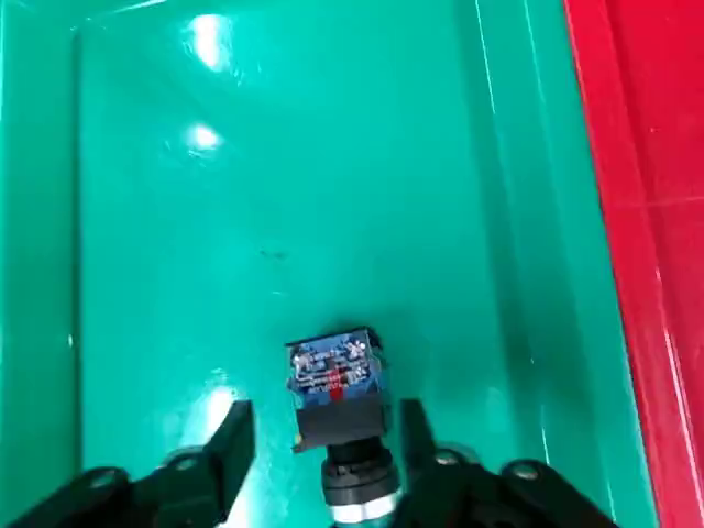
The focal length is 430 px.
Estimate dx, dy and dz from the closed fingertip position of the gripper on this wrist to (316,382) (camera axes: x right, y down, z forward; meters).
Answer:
(-0.005, -0.011, 0.005)

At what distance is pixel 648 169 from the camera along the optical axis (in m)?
0.172

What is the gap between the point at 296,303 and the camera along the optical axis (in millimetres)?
194

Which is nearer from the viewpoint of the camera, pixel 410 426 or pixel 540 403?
pixel 410 426

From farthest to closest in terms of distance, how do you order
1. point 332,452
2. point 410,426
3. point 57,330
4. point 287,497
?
point 57,330 → point 287,497 → point 332,452 → point 410,426

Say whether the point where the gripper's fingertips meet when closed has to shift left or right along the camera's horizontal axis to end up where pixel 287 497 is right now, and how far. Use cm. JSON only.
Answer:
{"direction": "left", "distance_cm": 2.0}

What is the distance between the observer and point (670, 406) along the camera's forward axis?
0.138m

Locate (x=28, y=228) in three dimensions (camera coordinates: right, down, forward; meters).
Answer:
(-0.157, -0.018, 0.204)

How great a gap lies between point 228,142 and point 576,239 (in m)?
0.162

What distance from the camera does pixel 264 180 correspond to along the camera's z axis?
205mm

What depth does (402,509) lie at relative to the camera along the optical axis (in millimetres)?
80

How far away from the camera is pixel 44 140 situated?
216 millimetres

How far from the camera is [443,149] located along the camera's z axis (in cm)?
18.9

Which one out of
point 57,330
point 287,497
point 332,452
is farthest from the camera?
point 57,330

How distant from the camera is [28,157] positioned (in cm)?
20.9

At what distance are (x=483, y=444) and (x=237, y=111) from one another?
0.191 metres

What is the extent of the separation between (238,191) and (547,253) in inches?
5.54

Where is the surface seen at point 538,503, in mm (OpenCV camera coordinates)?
(39, 50, 89)

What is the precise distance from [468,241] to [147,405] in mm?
167

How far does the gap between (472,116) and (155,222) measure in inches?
6.32

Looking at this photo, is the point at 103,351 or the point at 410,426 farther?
the point at 103,351

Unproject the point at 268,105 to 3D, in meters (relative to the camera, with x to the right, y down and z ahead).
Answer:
(-0.042, -0.079, 0.209)

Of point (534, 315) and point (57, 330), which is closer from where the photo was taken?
point (534, 315)

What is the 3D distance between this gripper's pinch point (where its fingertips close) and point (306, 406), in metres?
0.010

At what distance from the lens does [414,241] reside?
0.187 metres

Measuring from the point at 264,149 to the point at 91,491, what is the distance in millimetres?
156

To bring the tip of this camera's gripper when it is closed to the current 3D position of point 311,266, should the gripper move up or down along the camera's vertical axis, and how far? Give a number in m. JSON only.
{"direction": "up", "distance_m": 0.054}
